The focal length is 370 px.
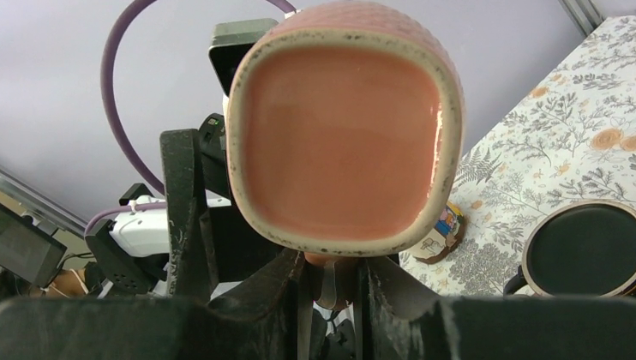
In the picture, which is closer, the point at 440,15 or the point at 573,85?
the point at 573,85

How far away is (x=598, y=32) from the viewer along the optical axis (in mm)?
678

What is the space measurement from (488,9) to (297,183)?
0.794m

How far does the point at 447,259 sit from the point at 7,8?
0.869 meters

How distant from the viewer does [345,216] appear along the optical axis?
86 mm

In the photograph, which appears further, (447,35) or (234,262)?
(447,35)

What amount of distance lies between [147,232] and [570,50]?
34.01 inches

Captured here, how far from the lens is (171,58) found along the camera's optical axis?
2.350ft

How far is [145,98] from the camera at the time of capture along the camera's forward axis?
29.10 inches

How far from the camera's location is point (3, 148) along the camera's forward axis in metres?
0.758

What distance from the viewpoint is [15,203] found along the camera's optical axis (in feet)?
2.536

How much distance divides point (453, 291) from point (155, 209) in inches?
16.93

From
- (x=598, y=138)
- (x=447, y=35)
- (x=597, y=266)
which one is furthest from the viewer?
(x=447, y=35)

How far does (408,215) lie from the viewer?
0.085m

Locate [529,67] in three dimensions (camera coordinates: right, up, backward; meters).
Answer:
(0.447, 0.238, -0.763)

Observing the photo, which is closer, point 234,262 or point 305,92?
point 305,92

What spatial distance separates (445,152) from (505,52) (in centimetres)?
80.4

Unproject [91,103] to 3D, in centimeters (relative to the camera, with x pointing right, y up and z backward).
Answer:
(-43.9, 14.8, -73.7)

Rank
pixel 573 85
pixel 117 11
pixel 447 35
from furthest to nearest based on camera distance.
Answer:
pixel 447 35 > pixel 117 11 > pixel 573 85

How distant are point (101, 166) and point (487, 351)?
885mm

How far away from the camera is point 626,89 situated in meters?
0.538

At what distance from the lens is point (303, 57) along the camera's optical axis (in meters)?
0.076

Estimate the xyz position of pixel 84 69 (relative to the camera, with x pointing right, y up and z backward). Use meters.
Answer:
(-0.437, 0.208, -0.714)
